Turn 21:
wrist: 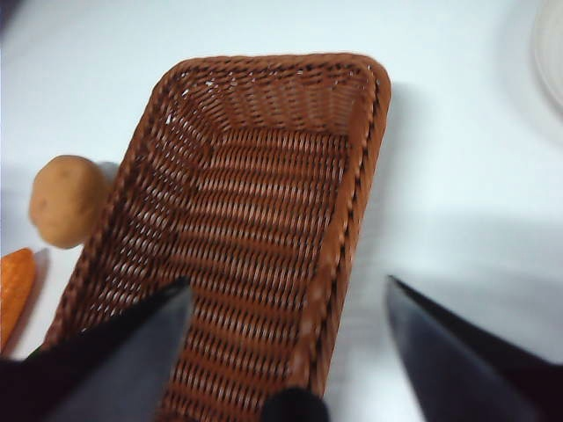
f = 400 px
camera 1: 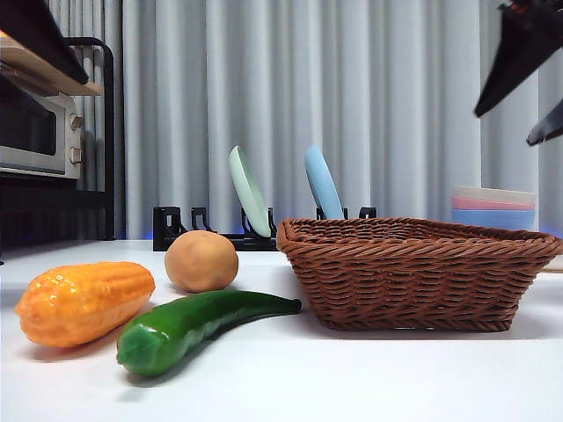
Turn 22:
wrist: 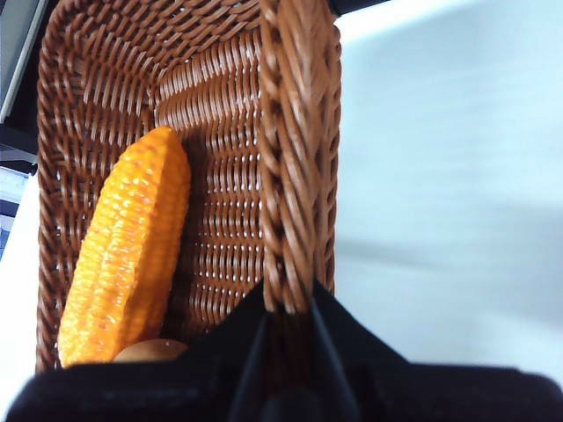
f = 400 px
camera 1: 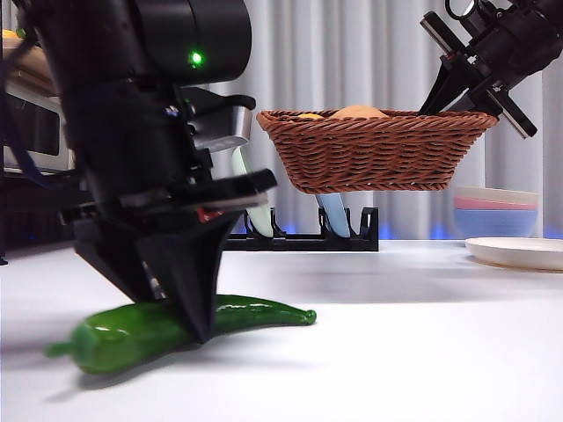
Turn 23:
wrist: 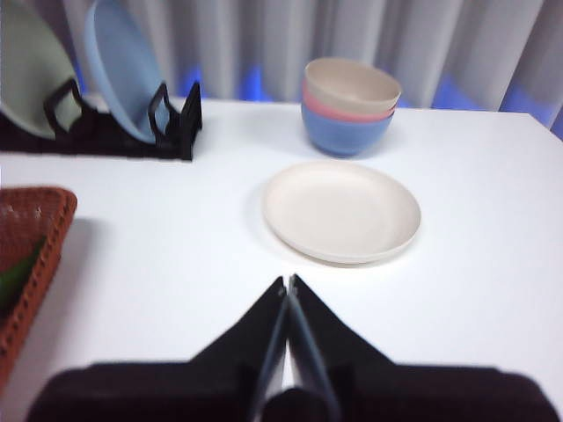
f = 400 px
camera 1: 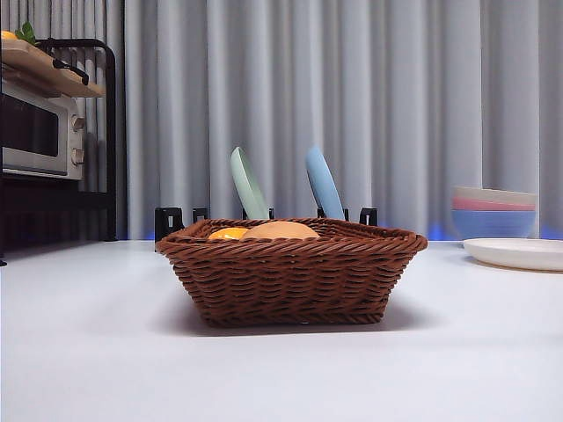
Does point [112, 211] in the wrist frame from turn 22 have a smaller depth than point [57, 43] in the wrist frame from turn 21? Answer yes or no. Yes.
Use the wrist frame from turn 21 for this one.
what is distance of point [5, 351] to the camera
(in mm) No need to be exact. 373
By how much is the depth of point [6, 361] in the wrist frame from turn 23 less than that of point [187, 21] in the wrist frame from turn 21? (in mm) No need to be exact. 203
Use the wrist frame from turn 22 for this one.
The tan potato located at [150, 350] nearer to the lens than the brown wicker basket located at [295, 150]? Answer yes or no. No.
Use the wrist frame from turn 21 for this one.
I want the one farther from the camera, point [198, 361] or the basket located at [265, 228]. basket located at [265, 228]
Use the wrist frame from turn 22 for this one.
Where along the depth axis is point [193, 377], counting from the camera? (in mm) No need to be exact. 56
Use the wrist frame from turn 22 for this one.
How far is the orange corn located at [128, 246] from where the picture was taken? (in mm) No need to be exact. 193
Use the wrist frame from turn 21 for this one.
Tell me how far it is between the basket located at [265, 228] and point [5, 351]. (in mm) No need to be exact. 281
